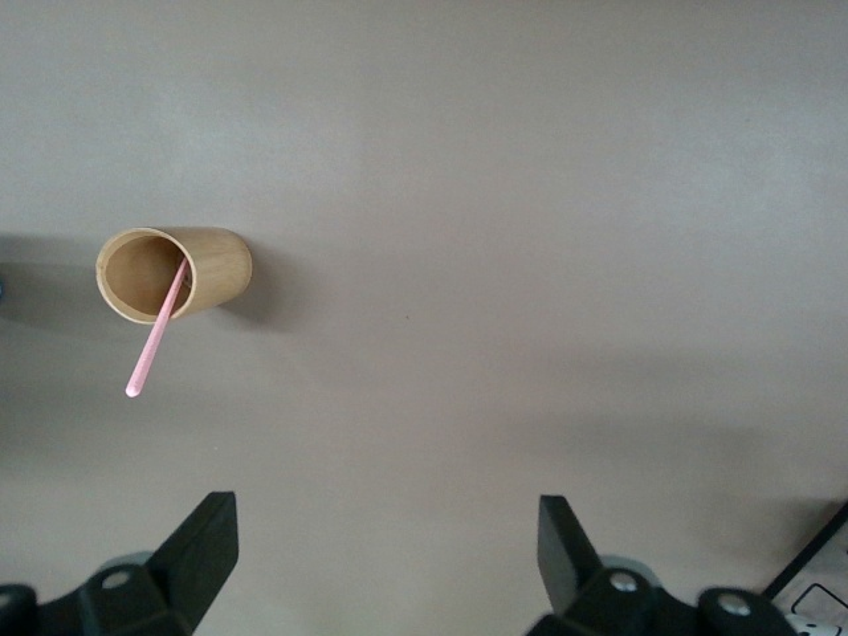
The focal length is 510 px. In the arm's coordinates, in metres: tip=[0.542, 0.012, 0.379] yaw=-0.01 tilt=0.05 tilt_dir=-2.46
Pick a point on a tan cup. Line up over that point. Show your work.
Tan cup: at (139, 259)
Where the gripper would land: (428, 322)
Offset right in the image ≈ -0.258 m
Offset up in the image ≈ 0.073 m
Image right, in the arm's axes = (cos(yaw), sin(yaw)) = (cos(-0.01), sin(-0.01)) = (1.000, -0.010)
Image up, in the arm's axes = (-sin(yaw), cos(yaw)) = (0.010, 1.000)
Move = offset right × image right + offset up × image up = -0.258 × (1.000, -0.010) + 0.073 × (0.010, 1.000) = (-0.257, 0.076) m
Target = tip + move = (0.542, 0.012) + (-0.257, 0.076) = (0.285, 0.088) m
Length of the move = √((-0.257)² + 0.076²) = 0.268 m
Lined up before the move (within 0.02 m)? 0.268 ≥ 0.02, so no
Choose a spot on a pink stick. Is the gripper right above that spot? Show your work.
Pink stick: at (142, 367)
Where the gripper would land: (428, 322)
Offset right in the image ≈ -0.199 m
Offset up in the image ≈ -0.001 m
Image right, in the arm's axes = (cos(yaw), sin(yaw)) = (cos(-0.01), sin(-0.01)) = (1.000, -0.010)
Image up, in the arm's axes = (-sin(yaw), cos(yaw)) = (0.010, 1.000)
Move = offset right × image right + offset up × image up = -0.199 × (1.000, -0.010) + (-0.001) × (0.010, 1.000) = (-0.199, 0.001) m
Target = tip + move = (0.542, 0.012) + (-0.199, 0.001) = (0.343, 0.013) m
Length of the move = √((-0.199)² + 0.001²) = 0.199 m
Lined up (within 0.02 m)? 0.199 ≥ 0.02, so no
